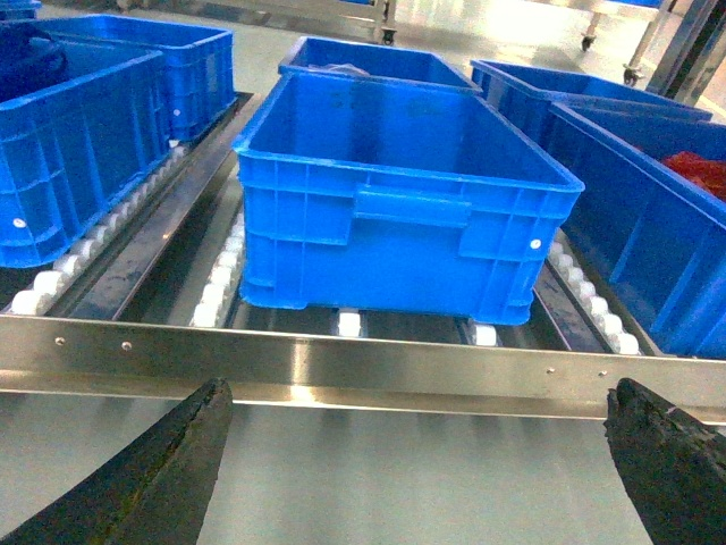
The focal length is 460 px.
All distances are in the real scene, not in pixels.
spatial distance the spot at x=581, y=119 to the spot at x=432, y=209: 45 centimeters
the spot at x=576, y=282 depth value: 63 centimeters
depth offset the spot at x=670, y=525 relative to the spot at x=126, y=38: -93 centimeters
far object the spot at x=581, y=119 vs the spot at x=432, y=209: The spot at x=581, y=119
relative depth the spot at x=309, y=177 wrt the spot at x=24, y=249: -8 centimeters
